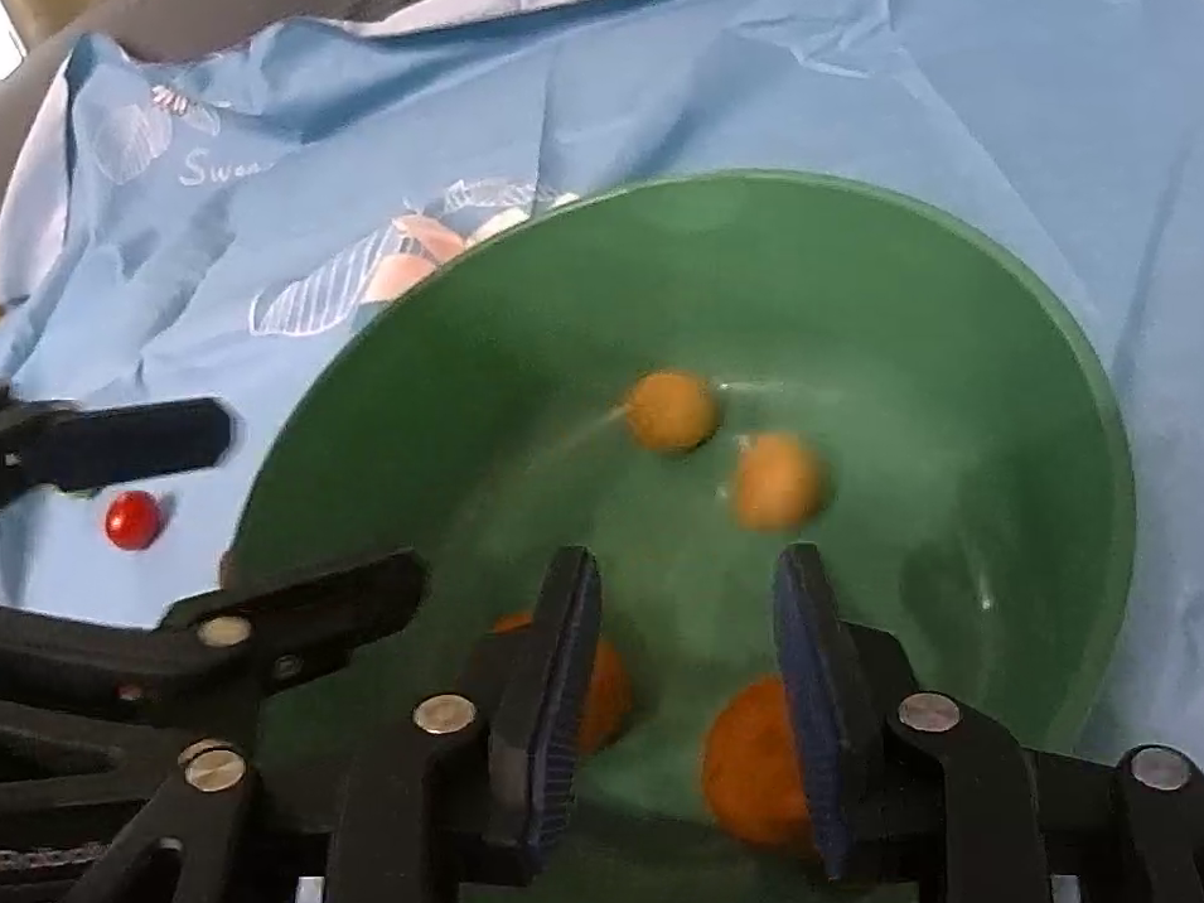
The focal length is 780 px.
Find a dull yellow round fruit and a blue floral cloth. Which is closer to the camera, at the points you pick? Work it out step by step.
Dull yellow round fruit: pixel (672, 409), depth ≈ 23.8 cm
Blue floral cloth: pixel (1141, 28), depth ≈ 38.8 cm
Comparison: 23.8 < 38.8
Closer: dull yellow round fruit
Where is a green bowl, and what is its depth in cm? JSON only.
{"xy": [847, 318], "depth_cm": 22.0}
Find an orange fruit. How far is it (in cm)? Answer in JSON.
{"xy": [749, 780], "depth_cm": 14.1}
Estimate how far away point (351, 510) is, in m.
0.204
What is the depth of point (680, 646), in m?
0.202
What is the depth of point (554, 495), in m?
0.242
